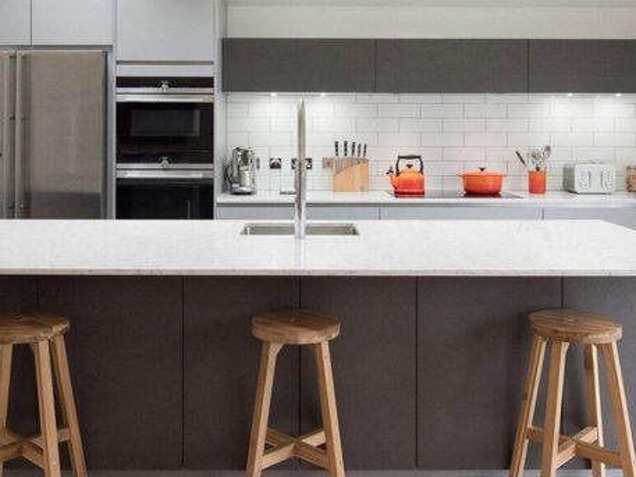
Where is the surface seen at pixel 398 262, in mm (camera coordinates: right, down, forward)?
(249, 62, 2428)

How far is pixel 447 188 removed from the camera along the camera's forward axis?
550cm

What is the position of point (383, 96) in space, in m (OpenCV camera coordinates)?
(0.47, -1.03, 5.41)

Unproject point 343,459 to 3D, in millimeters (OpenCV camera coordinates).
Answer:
(79, 715, 2679)

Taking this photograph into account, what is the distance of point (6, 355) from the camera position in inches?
101

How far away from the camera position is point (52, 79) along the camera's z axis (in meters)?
4.62

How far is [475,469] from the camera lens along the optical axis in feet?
9.30

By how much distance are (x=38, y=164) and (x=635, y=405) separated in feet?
11.6

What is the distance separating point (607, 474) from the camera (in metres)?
2.89

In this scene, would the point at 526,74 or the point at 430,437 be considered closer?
the point at 430,437

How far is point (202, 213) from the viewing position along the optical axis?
478 centimetres

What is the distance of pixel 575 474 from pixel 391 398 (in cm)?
72

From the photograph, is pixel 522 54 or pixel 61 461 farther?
pixel 522 54

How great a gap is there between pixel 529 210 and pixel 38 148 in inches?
122

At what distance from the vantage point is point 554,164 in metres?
5.51

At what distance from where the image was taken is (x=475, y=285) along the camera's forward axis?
8.96 ft

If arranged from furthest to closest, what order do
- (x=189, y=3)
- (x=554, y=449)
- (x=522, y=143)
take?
(x=522, y=143)
(x=189, y=3)
(x=554, y=449)

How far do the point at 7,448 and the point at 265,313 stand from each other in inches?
35.8

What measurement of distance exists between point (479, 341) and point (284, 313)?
0.70 meters

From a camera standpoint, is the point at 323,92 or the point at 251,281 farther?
the point at 323,92

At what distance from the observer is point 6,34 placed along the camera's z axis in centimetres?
460

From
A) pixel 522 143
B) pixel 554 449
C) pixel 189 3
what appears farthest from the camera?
pixel 522 143

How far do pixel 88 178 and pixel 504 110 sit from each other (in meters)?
2.91
